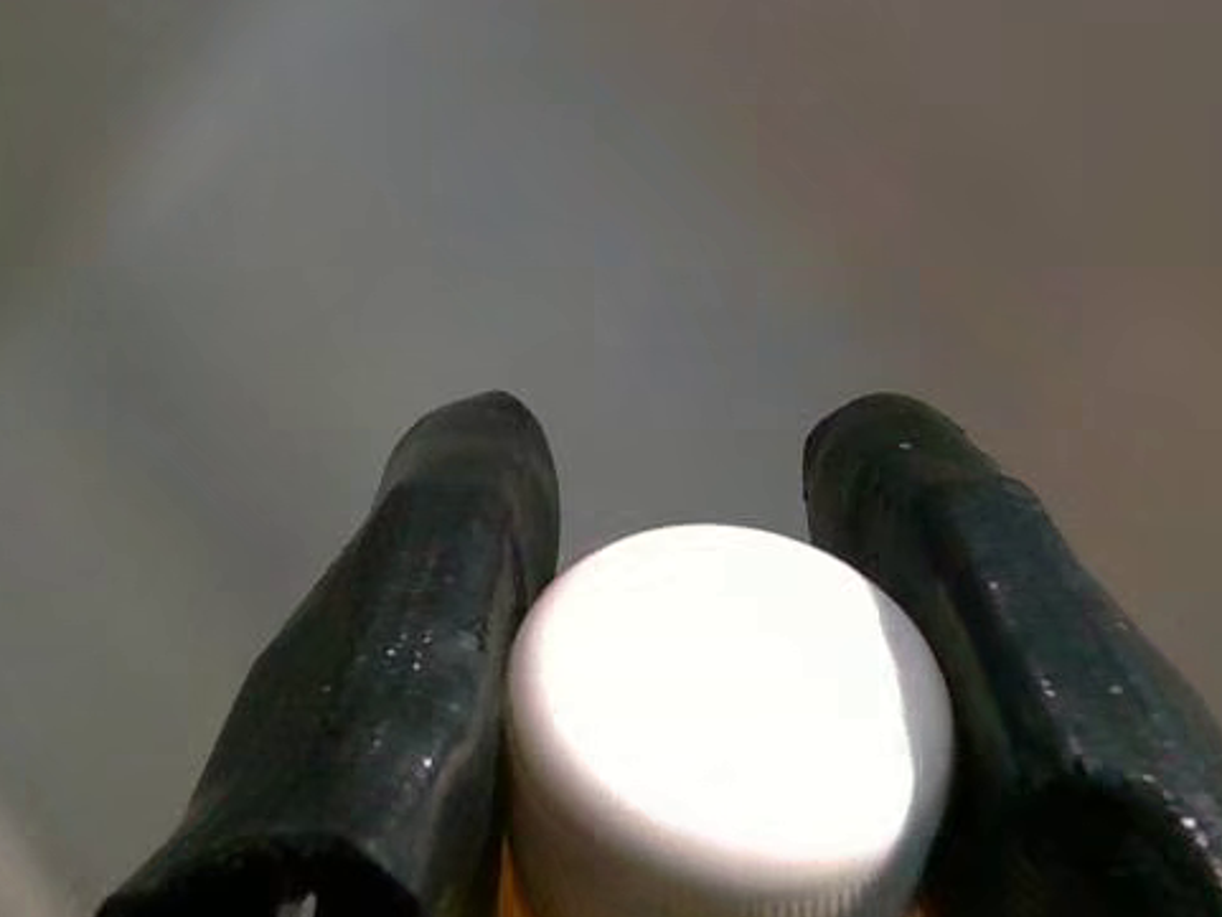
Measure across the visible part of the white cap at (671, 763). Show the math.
Physical size ≈ 2.6 cm
Opposite edges: (511, 757), (950, 774)
Size in the image = √((950 - 511)² + (774 - 757)²) = 439 px
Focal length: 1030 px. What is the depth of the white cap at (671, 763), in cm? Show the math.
Distance = focal length · physical size / size in the image = 1030 · 2.6 / 439 = 6.1 cm
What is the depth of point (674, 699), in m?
0.06
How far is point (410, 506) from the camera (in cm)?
7.1
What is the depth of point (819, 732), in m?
0.06
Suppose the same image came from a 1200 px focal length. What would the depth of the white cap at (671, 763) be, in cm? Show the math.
Distance = focal length · physical size / size in the image = 1200 · 2.6 / 439 = 7.1 cm
